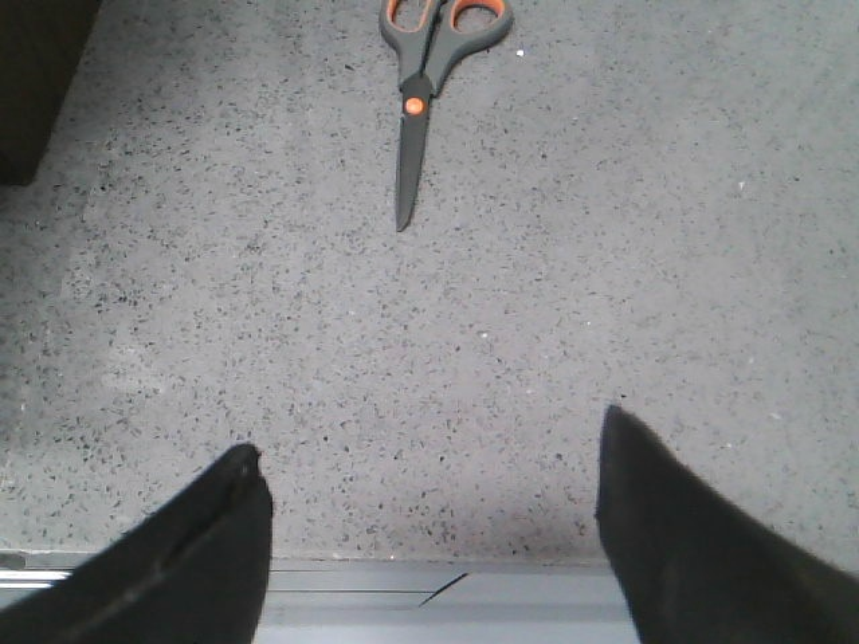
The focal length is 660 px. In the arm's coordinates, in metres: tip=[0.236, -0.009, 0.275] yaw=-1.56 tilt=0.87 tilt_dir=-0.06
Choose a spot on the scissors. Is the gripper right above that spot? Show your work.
Scissors: at (431, 47)
Going straight down, the gripper lands at: (408, 593)
Offset right in the picture ≈ 0.012 m
Offset up in the picture ≈ 0.299 m
Picture right, in the arm's axes = (cos(yaw), sin(yaw)) = (cos(-1.56), sin(-1.56)) = (0.011, -1.000)
Picture up, in the arm's axes = (-sin(yaw), cos(yaw)) = (1.000, 0.011)
Move = offset right * picture right + offset up * picture up = 0.012 * (0.011, -1.000) + 0.299 * (1.000, 0.011) = (0.299, -0.009) m
Target = tip + move = (0.236, -0.009) + (0.299, -0.009) = (0.535, -0.018) m
Distance to move = sqrt(0.299^2 + (-0.009)^2) = 0.299 m
Lined up (within 0.02 m)? 0.299 >= 0.02, so no
